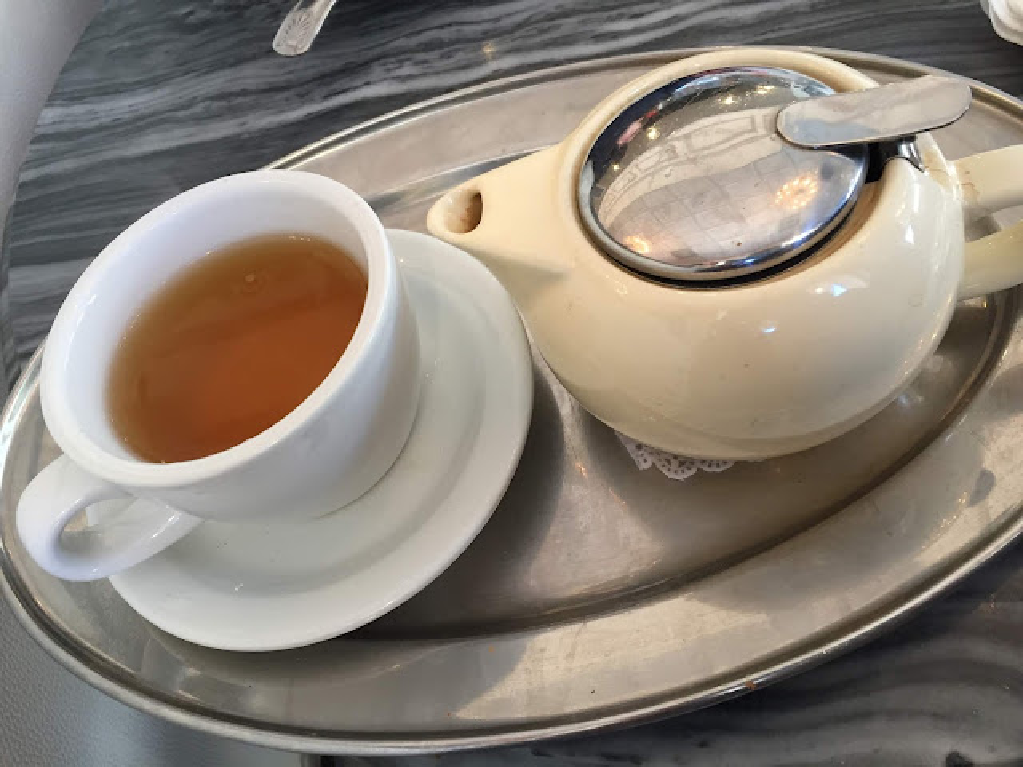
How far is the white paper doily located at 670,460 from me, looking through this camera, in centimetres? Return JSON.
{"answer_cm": 37.6}
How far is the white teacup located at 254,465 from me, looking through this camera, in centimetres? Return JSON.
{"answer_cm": 32.5}
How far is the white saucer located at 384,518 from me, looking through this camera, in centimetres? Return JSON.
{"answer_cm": 36.9}
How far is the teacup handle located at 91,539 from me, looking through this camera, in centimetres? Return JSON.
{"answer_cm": 35.8}
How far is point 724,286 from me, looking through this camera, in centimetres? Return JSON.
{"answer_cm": 31.2}
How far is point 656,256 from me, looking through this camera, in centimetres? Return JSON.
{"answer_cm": 31.5}
